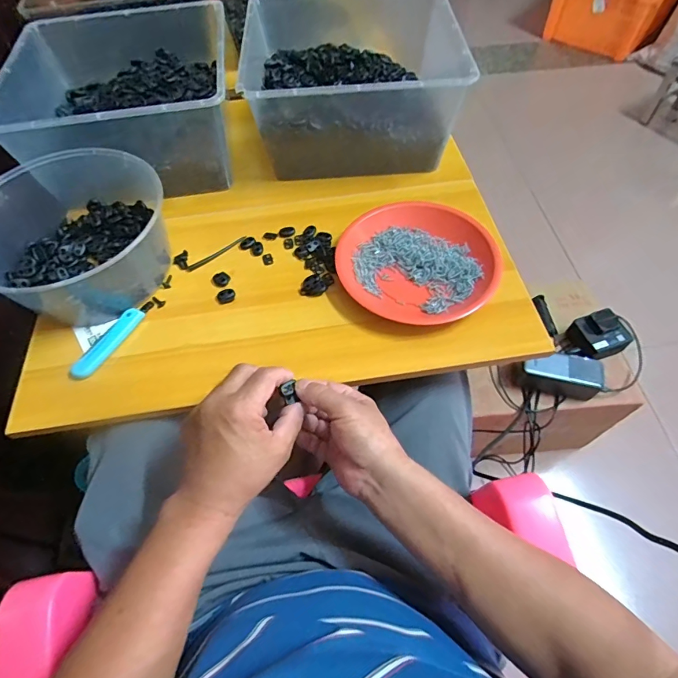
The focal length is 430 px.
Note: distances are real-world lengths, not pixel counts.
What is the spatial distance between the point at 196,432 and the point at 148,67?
2.135 ft

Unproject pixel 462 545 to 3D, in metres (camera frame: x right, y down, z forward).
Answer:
(0.097, 0.162, 0.339)

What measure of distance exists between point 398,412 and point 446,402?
59mm

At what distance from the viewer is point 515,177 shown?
1520mm

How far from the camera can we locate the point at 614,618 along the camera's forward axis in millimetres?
304

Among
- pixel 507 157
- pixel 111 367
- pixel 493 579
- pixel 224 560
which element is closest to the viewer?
pixel 493 579

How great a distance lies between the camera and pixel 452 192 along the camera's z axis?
637 mm

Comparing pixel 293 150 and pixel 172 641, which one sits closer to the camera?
pixel 172 641

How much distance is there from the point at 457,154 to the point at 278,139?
10.67 inches

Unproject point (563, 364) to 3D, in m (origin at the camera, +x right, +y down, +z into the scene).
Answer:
(0.370, 0.041, 0.712)

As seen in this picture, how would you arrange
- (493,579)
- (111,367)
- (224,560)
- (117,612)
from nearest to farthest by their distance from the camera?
(117,612)
(493,579)
(224,560)
(111,367)

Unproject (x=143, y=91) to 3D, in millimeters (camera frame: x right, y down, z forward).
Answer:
(-290, -368, 642)

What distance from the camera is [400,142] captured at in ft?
1.98

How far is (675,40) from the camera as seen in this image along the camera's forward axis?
5.920ft

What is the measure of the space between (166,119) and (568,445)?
95.1cm

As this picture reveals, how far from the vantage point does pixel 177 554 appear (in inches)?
12.53

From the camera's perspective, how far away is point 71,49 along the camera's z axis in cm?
70.4

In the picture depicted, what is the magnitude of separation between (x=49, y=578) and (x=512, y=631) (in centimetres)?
39.5

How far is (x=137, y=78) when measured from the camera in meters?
0.67

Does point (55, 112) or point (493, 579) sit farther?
point (55, 112)

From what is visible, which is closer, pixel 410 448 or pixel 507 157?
pixel 410 448

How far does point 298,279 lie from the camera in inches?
21.67

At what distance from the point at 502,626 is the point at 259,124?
0.62m
